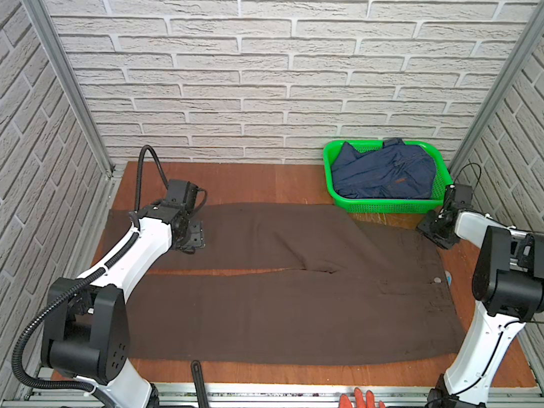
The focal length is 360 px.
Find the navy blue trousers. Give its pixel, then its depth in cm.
(397, 170), 114.7 cm
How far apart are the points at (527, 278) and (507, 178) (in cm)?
55.4
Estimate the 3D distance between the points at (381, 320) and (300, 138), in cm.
61.0
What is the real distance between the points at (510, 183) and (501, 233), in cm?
52.1
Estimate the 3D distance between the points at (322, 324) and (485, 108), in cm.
79.6
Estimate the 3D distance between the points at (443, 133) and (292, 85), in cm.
53.6
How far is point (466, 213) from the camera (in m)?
0.767
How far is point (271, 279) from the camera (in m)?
0.988
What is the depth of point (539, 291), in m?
0.560
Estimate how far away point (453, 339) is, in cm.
86.8
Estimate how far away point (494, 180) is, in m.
1.076
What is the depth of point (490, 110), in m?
1.073
